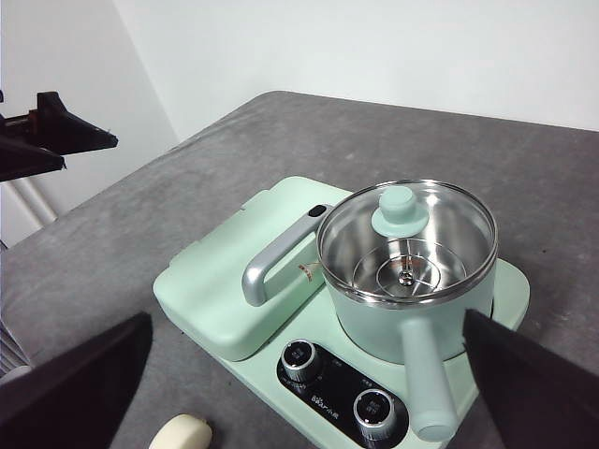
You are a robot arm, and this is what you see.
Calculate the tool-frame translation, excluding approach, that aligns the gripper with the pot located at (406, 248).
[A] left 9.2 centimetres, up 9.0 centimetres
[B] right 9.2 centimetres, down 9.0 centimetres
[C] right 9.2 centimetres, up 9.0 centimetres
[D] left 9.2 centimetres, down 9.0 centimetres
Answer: B
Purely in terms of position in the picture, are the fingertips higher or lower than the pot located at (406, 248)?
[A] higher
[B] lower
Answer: B
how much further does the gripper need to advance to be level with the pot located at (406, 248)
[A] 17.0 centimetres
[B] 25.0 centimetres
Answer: B
